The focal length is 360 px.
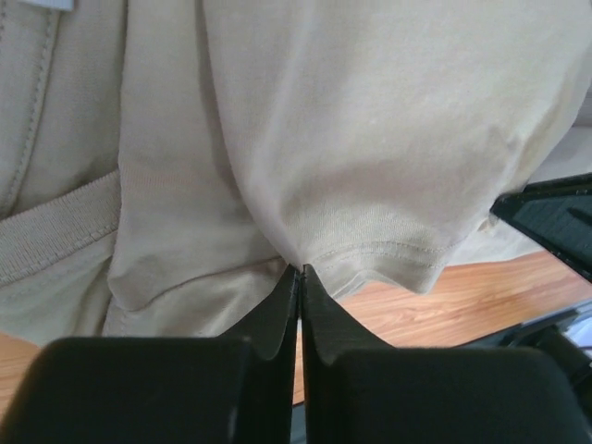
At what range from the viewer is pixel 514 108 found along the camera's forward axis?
0.168m

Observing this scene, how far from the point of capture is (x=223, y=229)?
13.5 cm

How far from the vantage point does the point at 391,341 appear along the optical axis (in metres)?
0.296

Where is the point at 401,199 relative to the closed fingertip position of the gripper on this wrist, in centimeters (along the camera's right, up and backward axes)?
(4.4, 3.1, -0.8)

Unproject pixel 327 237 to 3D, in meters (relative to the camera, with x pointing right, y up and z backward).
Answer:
(0.010, -0.005, -0.147)

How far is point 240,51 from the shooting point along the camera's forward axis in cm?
9.9

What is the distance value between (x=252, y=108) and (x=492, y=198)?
137 millimetres

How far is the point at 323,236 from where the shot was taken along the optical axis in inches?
5.73

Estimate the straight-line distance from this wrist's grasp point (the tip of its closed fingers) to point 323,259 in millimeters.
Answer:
12

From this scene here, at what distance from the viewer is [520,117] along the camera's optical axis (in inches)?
6.81

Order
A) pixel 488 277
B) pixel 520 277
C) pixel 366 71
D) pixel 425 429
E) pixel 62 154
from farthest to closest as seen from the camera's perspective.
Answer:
pixel 520 277, pixel 488 277, pixel 366 71, pixel 62 154, pixel 425 429

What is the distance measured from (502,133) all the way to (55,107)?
18.1 cm

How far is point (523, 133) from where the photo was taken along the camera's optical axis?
180 millimetres

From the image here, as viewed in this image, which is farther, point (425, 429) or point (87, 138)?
point (87, 138)

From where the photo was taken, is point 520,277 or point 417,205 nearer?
point 417,205

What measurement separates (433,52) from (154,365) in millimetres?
140

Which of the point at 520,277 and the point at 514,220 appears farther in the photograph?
the point at 520,277

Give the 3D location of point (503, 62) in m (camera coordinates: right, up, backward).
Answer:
(0.085, 0.068, -0.150)

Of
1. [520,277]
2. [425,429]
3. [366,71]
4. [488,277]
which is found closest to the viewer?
[425,429]

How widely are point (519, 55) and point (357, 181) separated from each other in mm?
88

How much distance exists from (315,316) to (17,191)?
87mm

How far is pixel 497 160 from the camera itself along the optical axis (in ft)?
0.582

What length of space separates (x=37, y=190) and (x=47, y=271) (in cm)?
2.4

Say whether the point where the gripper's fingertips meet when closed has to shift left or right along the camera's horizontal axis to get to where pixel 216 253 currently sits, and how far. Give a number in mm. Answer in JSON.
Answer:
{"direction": "left", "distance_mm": 32}

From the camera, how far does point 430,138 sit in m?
0.157

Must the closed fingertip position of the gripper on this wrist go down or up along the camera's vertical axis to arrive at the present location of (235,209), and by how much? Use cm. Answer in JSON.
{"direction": "up", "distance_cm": 2.6}

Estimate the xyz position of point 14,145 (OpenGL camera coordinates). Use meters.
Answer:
(-0.073, 0.020, -0.090)
